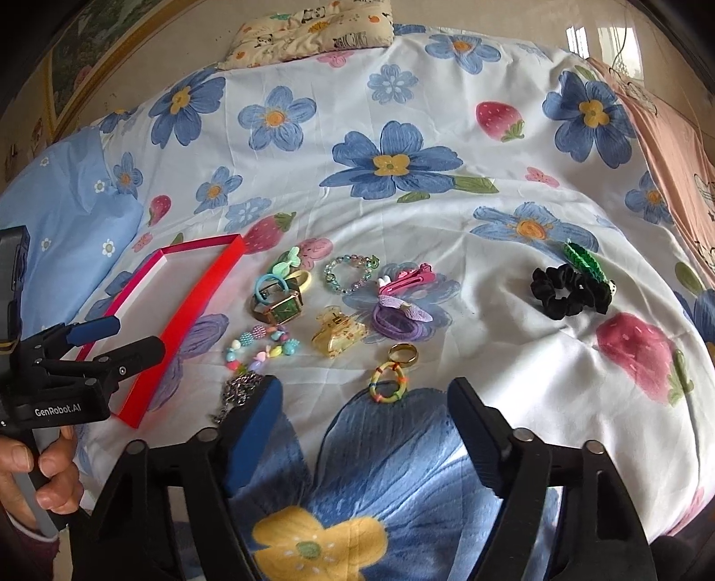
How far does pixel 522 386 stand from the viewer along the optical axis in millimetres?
146

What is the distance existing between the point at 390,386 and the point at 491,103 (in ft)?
2.084

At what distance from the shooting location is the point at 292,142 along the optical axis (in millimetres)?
527

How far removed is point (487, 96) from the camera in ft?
1.432

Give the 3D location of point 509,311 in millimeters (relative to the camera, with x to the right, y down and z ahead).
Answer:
(124, 5, 211)

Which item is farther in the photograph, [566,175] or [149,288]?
[566,175]

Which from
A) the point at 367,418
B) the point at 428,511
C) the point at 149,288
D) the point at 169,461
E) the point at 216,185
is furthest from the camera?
the point at 216,185

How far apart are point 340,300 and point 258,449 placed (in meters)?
0.198

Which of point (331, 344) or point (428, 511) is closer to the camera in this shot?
point (428, 511)

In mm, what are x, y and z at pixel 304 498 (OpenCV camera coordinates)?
(-30, 100, 115)

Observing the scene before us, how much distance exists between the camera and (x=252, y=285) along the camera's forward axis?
0.324 meters

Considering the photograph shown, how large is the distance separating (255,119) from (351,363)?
603 mm

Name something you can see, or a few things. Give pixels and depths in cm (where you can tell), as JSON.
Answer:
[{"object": "purple bow", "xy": [397, 313], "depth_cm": 23.4}, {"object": "pink blanket", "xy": [670, 148]}, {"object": "black scrunchie", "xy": [565, 291], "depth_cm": 20.8}, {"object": "bedsheet", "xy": [447, 223], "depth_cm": 34.1}, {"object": "light blue cushion", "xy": [67, 214]}, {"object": "patterned pillow", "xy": [312, 31]}]

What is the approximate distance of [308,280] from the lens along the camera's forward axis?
11.99 inches

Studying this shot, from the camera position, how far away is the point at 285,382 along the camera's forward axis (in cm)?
20.3

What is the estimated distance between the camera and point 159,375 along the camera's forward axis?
220 millimetres

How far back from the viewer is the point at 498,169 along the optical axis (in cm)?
44.5

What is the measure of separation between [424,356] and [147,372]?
0.259 meters
